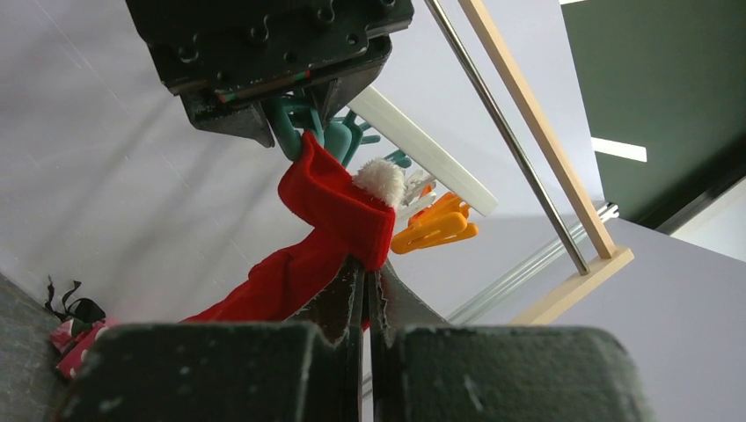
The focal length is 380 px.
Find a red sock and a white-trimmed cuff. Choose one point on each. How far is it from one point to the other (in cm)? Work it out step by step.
Red sock: at (334, 220), depth ≈ 12.6 cm
White-trimmed cuff: at (380, 182), depth ≈ 12.6 cm
Offset across the image ≈ 2.0 cm
Depth offset = 12.6 - 12.6 = 0.0 cm
Distance = sqrt(offset across the image^2 + depth offset^2) = sqrt(2.0^2 + 0.0^2) = 2.0 cm
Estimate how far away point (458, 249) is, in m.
0.76
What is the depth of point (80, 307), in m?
0.52
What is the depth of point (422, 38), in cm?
60.5
